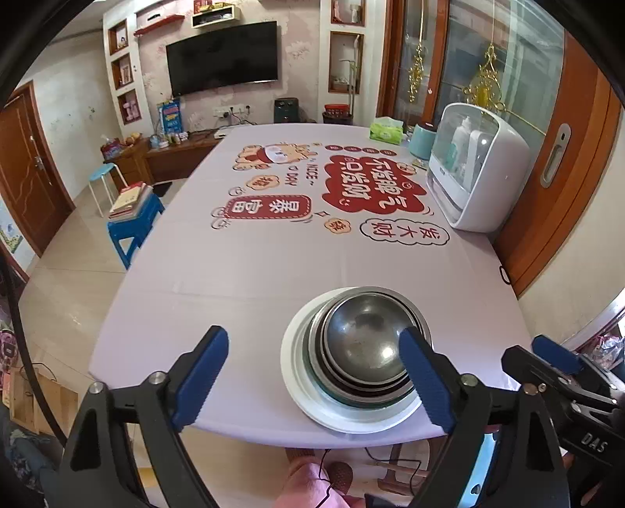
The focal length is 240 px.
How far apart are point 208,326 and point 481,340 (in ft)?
1.551

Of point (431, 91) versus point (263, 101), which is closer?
point (431, 91)

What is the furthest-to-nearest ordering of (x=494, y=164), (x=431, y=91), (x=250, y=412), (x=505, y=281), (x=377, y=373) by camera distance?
(x=431, y=91) → (x=505, y=281) → (x=494, y=164) → (x=250, y=412) → (x=377, y=373)

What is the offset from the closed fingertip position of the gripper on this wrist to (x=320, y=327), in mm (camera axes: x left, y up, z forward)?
(-11, -38, 147)

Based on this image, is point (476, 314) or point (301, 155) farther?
point (301, 155)

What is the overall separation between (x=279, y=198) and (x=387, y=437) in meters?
0.548

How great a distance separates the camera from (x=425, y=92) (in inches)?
33.99

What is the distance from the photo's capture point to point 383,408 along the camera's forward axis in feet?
0.861

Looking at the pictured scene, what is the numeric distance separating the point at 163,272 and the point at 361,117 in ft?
6.995

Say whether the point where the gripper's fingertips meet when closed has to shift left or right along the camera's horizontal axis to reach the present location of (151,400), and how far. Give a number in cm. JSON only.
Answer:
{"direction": "left", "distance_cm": 5.5}

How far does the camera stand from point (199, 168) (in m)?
0.709

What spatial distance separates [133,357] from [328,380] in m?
0.327

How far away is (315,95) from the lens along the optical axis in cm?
181.0

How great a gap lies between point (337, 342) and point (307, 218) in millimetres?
336

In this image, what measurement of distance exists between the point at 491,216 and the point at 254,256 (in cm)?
54.9

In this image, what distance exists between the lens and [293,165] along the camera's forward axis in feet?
2.280

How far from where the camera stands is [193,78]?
1562 millimetres

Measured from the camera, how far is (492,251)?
47.8 cm

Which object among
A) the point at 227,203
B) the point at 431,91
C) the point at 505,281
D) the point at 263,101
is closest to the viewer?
the point at 505,281

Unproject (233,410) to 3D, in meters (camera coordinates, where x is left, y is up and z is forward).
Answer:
(0.106, -0.198, 0.274)

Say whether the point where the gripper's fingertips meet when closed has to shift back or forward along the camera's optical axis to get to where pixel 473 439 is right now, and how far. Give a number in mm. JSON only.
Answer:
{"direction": "back", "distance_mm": 84}

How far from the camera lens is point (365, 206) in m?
0.563

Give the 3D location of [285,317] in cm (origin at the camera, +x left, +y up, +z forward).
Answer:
(4.1, -8.2, 37.3)

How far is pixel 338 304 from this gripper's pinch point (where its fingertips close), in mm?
153

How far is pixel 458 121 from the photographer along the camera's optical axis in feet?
1.507

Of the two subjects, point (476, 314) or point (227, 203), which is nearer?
point (476, 314)

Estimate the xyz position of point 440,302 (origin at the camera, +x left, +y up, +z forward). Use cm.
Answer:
(-23.5, -6.8, 39.1)
